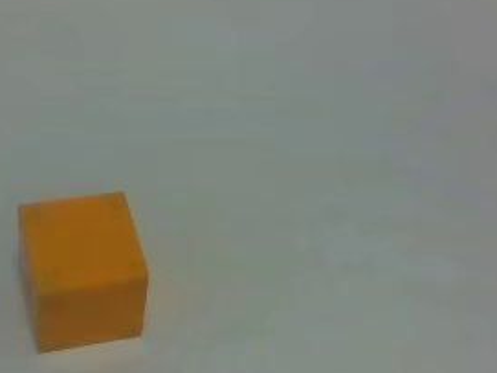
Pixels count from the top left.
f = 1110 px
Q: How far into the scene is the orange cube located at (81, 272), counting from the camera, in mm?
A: The camera is 381 mm from the orange cube located at (81, 272).
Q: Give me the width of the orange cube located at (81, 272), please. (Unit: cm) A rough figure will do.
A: Just about 4 cm.
